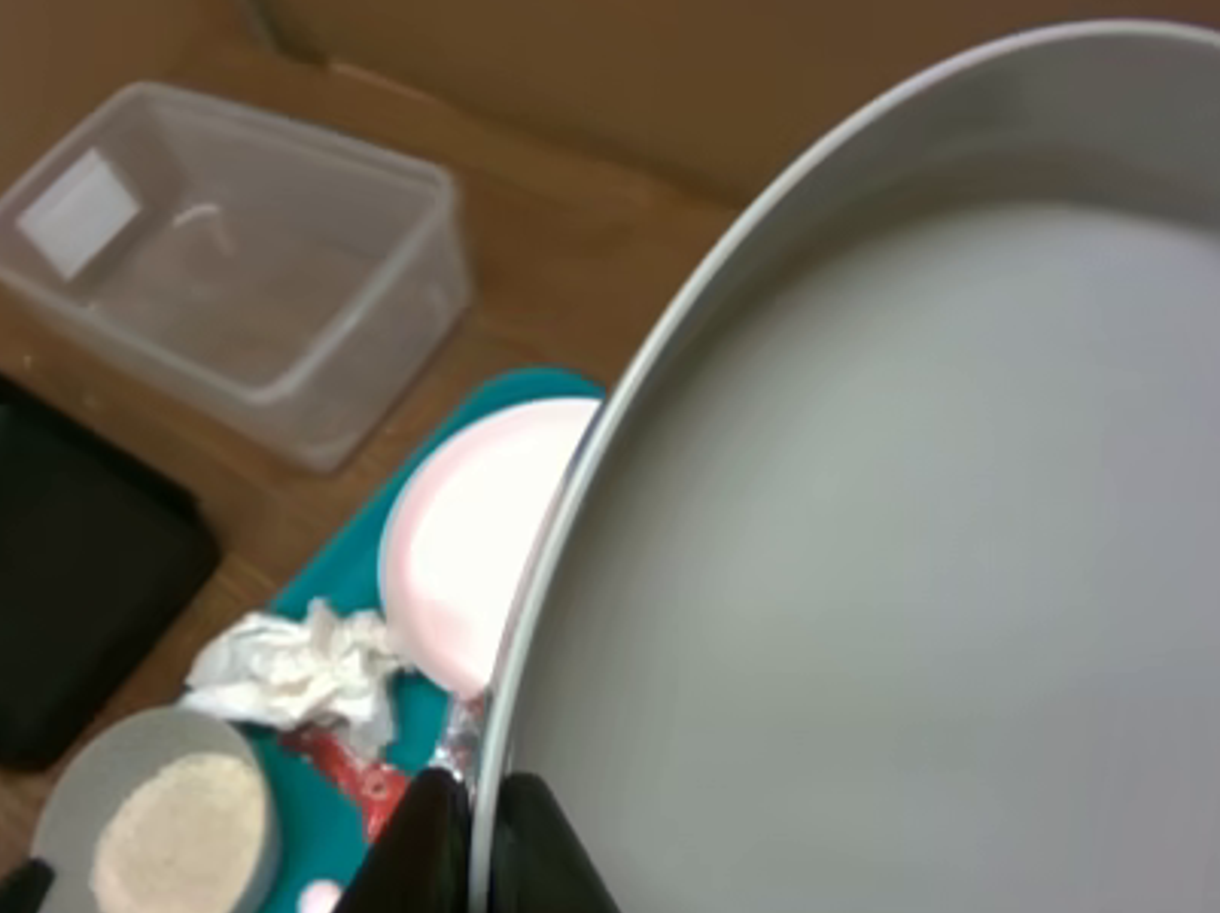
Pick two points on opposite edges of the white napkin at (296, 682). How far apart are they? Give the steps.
Actual size ≈ 6.5 cm
Edge pixels: (283, 729), (320, 603)
Size in the image = √((320 − 283)² + (729 − 603)²) = 131 px
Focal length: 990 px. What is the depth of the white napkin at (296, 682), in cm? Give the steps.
Depth = focal length × actual size / size in the image = 990 × 6.5 / 131 = 49.1 cm
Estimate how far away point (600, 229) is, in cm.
67.1
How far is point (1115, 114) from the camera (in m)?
0.125
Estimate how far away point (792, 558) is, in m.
0.126
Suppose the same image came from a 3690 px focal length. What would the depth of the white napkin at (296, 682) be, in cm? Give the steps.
Depth = focal length × actual size / size in the image = 3690 × 6.5 / 131 = 183.1 cm
